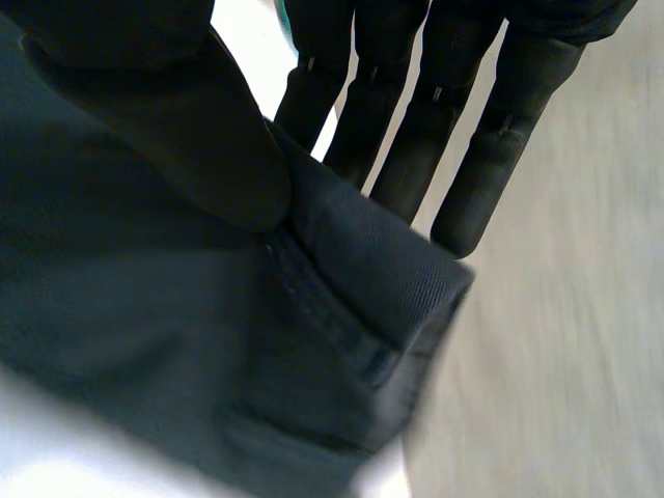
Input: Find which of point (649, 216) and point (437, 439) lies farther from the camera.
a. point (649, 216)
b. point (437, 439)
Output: b
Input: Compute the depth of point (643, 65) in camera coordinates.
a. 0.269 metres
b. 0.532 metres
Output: b
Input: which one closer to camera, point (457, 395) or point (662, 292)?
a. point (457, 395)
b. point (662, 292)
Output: b
